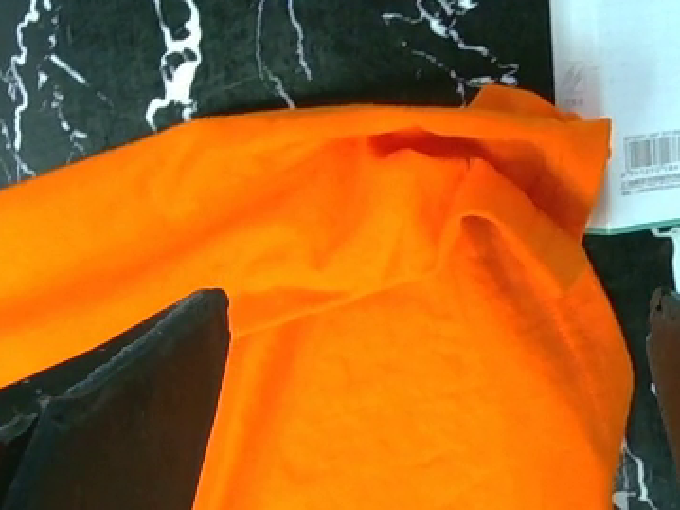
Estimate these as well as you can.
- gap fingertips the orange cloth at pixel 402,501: 0.182m
